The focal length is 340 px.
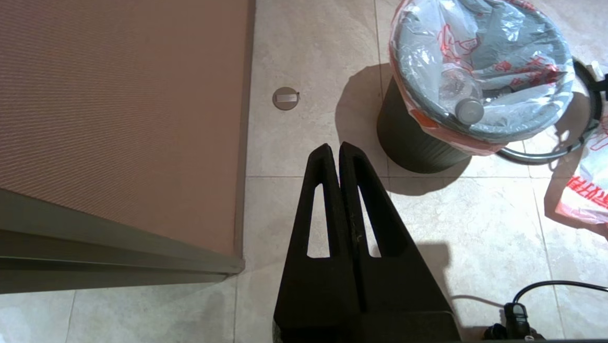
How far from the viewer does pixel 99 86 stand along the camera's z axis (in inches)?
9.07

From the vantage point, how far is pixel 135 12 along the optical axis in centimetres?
28.2

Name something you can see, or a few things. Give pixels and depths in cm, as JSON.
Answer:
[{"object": "bin", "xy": [414, 145], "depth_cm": 60.9}]

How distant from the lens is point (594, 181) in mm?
646

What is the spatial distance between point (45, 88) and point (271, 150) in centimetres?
55.8

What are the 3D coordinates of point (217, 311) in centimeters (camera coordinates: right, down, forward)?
(-16.3, 26.1, 64.2)

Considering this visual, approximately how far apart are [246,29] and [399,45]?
415 mm

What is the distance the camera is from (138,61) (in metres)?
0.279

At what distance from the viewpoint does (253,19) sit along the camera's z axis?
85.1 centimetres

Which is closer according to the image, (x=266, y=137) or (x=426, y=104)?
(x=426, y=104)

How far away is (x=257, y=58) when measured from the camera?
83.1 centimetres

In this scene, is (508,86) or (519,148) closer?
(508,86)

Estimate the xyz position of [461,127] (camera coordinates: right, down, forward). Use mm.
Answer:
(198, -56, 432)

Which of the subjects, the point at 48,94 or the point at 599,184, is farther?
the point at 599,184

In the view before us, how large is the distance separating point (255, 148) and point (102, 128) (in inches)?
20.04

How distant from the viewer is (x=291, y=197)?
71.0cm

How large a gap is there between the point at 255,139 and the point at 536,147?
1.998 feet

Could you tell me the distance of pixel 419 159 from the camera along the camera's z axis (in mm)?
657
